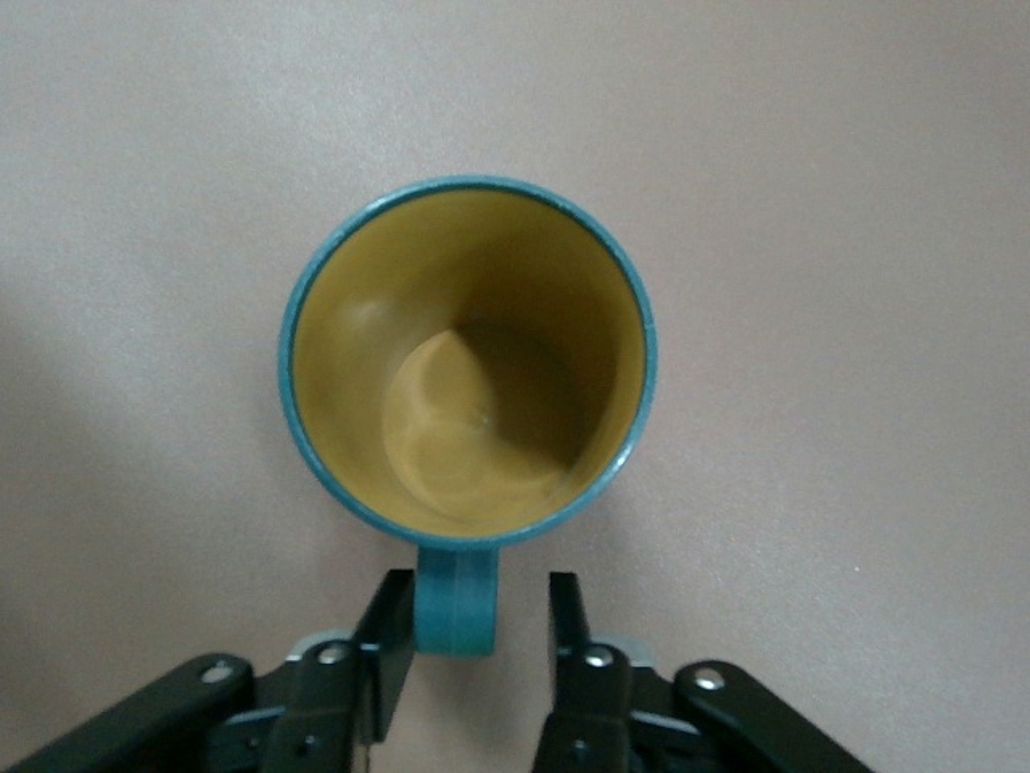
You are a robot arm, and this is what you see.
Does the cup measure wider than 170 millimeters across? Yes or no?
Answer: No
What's the camera's distance to the cup?
Answer: 228 millimeters
